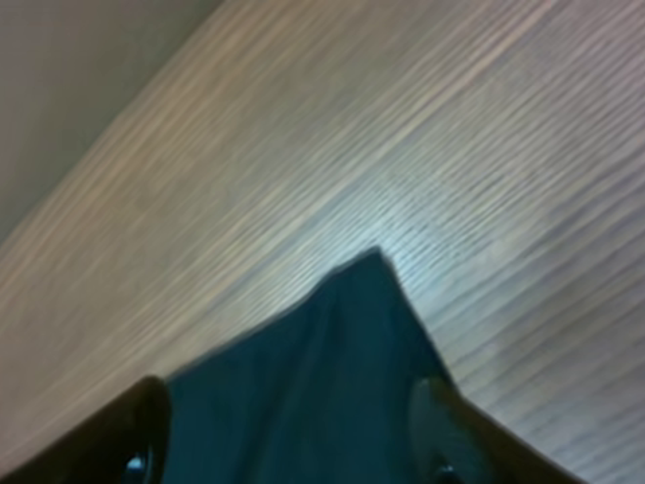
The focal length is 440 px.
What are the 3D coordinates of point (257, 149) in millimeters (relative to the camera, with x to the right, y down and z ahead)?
(-44, -61, 287)

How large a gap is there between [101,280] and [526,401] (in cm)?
29.0

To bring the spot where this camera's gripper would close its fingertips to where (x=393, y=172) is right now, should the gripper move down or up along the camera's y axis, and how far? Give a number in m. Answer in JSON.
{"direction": "up", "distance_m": 0.075}

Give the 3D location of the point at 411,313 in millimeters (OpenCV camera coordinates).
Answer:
(49, 40, 247)

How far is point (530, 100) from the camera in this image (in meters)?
0.238

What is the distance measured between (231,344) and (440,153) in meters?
0.173

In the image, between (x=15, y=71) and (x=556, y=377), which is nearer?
(x=556, y=377)

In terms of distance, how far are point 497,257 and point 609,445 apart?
10.0 cm

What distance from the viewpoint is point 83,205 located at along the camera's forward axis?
1.087 feet

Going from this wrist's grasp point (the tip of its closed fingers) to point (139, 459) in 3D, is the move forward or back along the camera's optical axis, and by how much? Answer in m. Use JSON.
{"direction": "back", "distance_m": 0.019}

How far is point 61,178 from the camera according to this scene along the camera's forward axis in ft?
1.121

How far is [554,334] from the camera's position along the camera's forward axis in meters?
0.225

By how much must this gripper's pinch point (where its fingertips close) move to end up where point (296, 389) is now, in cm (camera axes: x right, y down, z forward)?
(-0.9, 5.9, 18.2)

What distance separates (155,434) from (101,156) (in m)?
0.303

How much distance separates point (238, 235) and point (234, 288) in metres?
0.035

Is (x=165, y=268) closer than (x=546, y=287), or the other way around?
(x=546, y=287)

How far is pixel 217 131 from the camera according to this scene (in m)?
0.298

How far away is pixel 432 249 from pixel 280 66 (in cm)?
15.5

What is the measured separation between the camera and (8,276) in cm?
35.2

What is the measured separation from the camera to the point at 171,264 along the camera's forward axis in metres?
0.300

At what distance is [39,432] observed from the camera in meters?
0.325

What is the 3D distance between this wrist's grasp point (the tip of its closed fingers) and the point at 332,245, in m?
0.174

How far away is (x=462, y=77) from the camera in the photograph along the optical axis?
250 mm

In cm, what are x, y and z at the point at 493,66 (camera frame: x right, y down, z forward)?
(9.3, -9.6, 24.5)

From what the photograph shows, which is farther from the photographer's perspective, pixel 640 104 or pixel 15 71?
pixel 15 71
